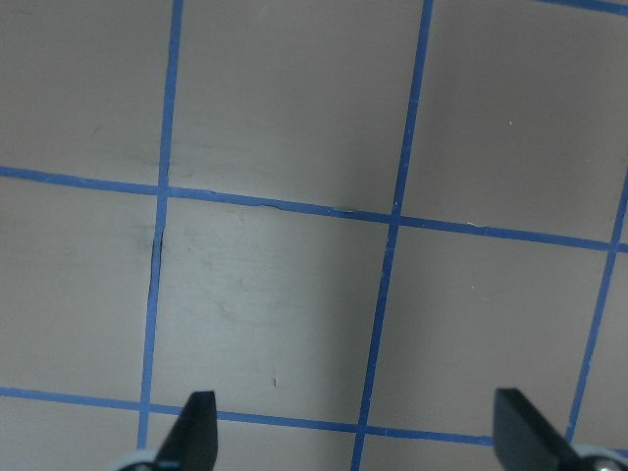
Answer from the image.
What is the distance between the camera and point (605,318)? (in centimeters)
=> 49.9 cm.
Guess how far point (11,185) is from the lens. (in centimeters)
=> 45.6 cm.
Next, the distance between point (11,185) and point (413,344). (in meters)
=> 0.449 m.
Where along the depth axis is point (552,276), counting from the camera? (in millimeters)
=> 489 mm.
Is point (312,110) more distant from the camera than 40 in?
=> No.
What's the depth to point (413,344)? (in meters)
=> 0.496 m.
